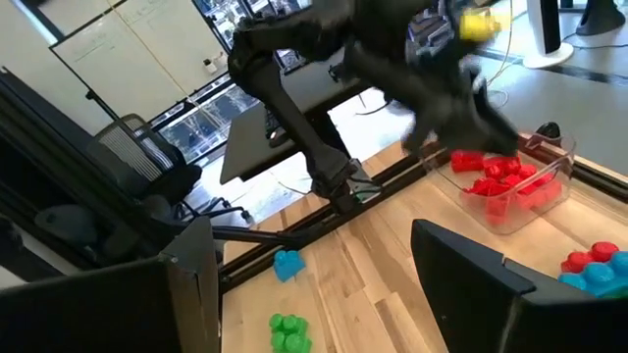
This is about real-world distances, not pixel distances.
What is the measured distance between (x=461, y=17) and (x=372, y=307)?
45.0cm

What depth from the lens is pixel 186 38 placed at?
9.498ft

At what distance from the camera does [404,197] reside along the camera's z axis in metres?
0.710

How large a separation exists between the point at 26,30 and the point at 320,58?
3476 millimetres

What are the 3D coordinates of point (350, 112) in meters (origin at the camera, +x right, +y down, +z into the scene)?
(0.308, -0.651, 3.230)

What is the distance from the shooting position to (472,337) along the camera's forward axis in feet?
0.242

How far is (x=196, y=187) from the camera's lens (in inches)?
136.90

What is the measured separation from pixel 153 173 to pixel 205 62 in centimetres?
117.2

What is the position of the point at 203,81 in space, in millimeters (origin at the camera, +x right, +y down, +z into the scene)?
(-1138, -923, 3090)

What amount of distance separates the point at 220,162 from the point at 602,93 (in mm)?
3109

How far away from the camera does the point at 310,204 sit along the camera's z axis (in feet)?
2.815

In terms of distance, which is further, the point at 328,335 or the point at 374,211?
the point at 374,211

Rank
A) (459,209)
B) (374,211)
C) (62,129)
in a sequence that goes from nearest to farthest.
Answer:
(459,209) < (374,211) < (62,129)

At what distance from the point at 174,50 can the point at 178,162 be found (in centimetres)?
107.3

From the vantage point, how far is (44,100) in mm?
2645

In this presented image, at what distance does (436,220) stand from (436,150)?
205 millimetres

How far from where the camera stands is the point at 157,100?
3063mm

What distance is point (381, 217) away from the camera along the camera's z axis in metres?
0.701

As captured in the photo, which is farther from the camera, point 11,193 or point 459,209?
point 11,193

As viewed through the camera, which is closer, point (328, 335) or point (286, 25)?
point (286, 25)

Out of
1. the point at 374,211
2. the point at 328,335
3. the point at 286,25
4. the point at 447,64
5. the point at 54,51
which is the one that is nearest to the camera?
the point at 447,64

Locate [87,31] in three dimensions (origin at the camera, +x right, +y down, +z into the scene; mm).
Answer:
(-2003, -1245, 2709)

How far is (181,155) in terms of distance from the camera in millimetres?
2721
